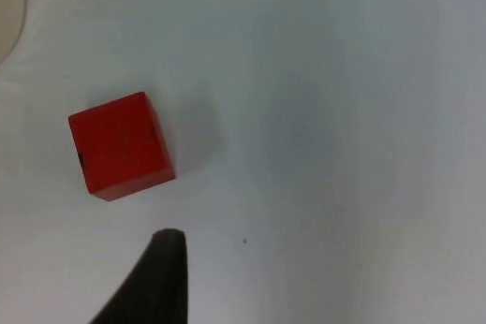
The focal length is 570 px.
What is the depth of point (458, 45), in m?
0.394
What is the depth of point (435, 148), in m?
0.378
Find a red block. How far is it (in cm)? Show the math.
Pixel: (120, 143)
Edge pixels: (80, 161), (161, 134)
Apparent size = √((161 - 80)² + (161 - 134)²) = 85 px
Physical size ≈ 5.0 cm
Depth = focal length · physical size / apparent size = 570 · 5.0 / 85 = 33.5 cm
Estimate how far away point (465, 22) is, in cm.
39.7
